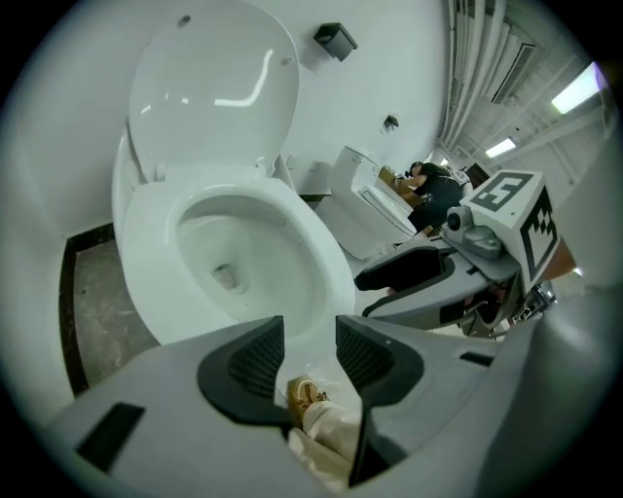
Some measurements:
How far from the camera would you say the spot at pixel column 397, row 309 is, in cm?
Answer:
Somewhere near 8.9 cm.
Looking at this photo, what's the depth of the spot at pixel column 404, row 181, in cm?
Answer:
I'd say 164.5 cm.
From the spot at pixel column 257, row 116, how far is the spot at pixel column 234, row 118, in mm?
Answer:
Around 60 mm, point to point.
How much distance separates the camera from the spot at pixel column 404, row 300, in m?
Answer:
About 0.092 m.
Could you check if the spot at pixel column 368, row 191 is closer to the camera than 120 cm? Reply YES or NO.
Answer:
YES.
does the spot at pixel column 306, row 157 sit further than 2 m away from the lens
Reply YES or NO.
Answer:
NO.
